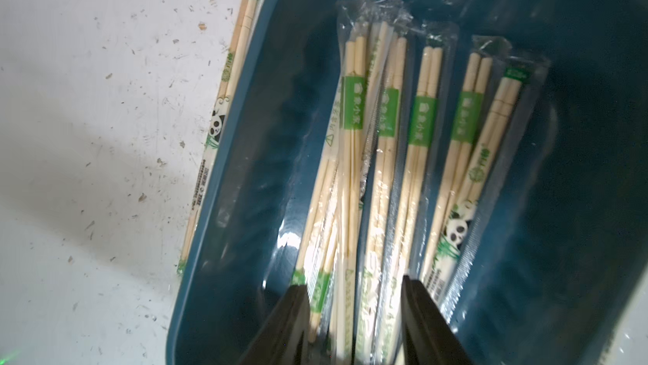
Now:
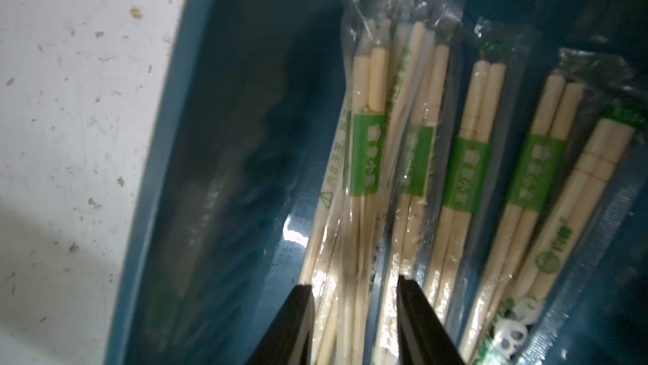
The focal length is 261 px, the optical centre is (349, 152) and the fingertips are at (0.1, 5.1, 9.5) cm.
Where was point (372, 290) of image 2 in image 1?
[363, 207]
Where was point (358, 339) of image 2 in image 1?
[352, 241]
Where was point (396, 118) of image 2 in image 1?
[373, 81]
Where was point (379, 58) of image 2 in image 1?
[360, 43]
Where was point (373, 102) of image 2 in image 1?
[358, 70]
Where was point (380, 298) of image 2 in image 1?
[368, 214]
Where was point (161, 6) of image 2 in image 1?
[219, 21]
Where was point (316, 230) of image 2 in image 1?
[323, 163]
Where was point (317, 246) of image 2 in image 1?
[324, 174]
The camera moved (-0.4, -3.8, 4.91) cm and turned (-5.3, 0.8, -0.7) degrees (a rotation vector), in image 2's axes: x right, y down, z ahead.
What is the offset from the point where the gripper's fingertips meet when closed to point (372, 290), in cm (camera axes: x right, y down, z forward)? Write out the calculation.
Match in image 1: (363, 207)
Lens distortion: small
Corrected for the turn = (363, 207) rotated by (5.3, -0.8, 0.7) degrees = (359, 182)
Parallax in y = 182 − 290 = -108 px
Pixels from centre = 182 − 152 = 30 px
Depth = (focal length × move down − pixels from centre × move ahead) ÷ parallax = (261 × (-3.8) − 30 × 4.91) ÷ (-108) = (-991.8 − 147.3) ÷ (-108) = -1139.1 ÷ (-108) = 10.5 cm
Right of the camera ≈ 0.9 cm
Down from the camera ≈ 5.2 cm
From the fingertips = (right, down, depth) − fingertips = (0.9, 5.2, 10.5) − (0.1, 5.1, 9.5) = (0.8, 0.1, 1.0) cm
Is that point where the fingertips would close? maybe
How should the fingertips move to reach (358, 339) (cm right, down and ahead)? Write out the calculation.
Match in image 1: (352, 241)
Lens distortion: small
Corrected for the turn = (352, 241) rotated by (5.3, -0.8, 0.7) degrees = (347, 215)
Parallax in y = 215 − 339 = -124 px
Pixels from centre = 215 − 152 = 63 px
Depth = (focal length × move down − pixels from centre × move ahead) ÷ parallax = (261 × (-3.8) − 63 × 4.91) ÷ (-124) = (-991.8 − 309.33) ÷ (-124) = -1301.13 ÷ (-124) = 10.5 cm
Right of the camera ≈ 0.3 cm
Down from the camera ≈ 7.0 cm
From the fingertips = (right, down, depth) − fingertips = (0.3, 7.0, 10.5) − (0.1, 5.1, 9.5) = (0.2, 1.9, 1.0) cm
Is that point where the fingertips would close? no
